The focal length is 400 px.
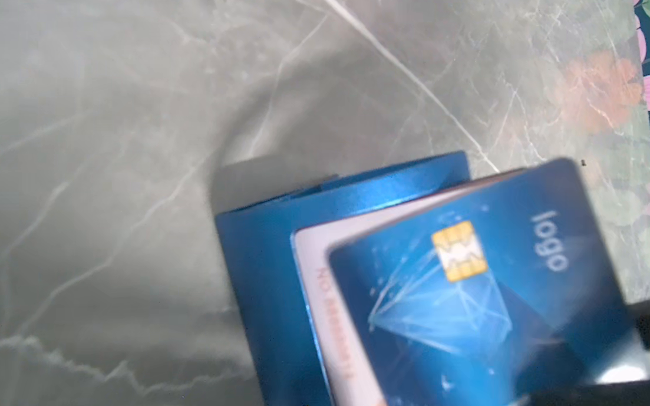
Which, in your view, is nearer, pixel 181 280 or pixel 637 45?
pixel 181 280

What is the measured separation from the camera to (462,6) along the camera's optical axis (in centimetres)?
18.2

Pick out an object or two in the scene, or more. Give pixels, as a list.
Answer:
- blue chip card [477,293]

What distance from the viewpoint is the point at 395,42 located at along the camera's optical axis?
0.490ft

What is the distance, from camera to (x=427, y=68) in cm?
16.1

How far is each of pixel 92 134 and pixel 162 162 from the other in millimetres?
15

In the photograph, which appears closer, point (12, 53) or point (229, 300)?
point (12, 53)

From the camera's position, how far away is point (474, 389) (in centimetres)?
8.6

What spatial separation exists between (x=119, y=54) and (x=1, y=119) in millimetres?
27

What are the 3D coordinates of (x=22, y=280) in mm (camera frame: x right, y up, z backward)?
(-58, -14, -74)

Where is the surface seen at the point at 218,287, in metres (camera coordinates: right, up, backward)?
(-0.027, -0.020, -0.099)

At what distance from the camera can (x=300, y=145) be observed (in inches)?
4.65

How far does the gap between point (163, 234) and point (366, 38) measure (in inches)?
3.68

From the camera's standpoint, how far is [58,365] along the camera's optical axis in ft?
0.25

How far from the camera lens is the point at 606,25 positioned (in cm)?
32.4

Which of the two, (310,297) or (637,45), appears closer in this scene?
(310,297)

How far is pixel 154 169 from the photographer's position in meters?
0.09

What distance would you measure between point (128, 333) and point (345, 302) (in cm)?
4.8
